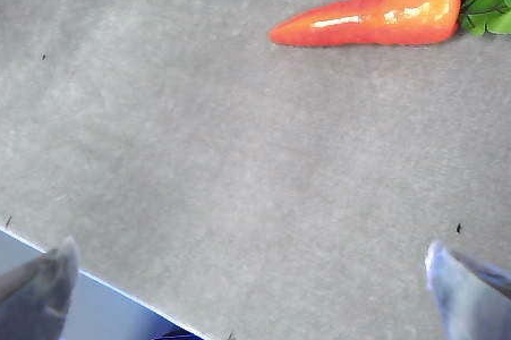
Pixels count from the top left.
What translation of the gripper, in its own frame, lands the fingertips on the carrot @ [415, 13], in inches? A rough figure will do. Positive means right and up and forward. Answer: [4, 2, 9]
